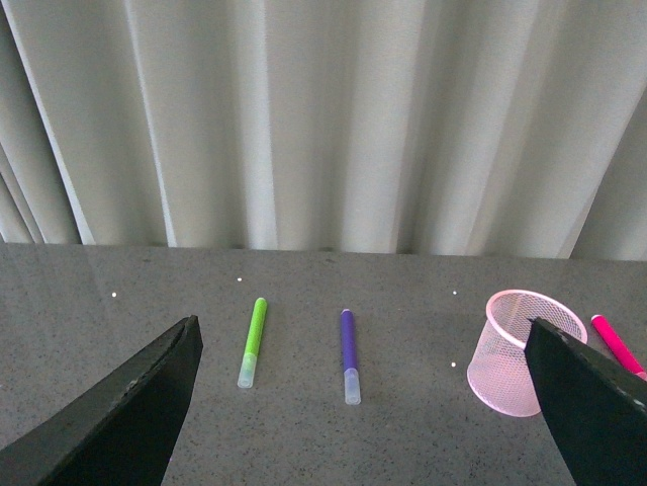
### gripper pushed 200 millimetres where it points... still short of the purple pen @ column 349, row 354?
Yes.

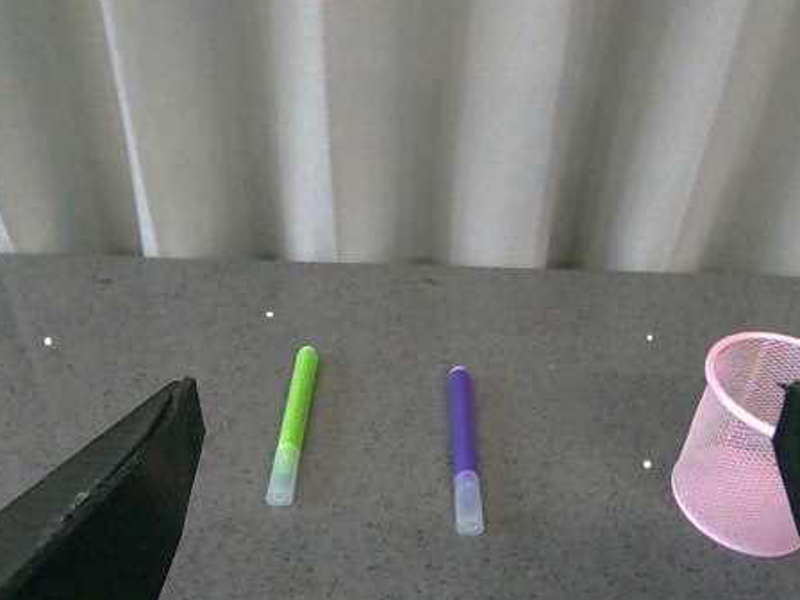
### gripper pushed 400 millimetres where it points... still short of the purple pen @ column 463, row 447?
No.

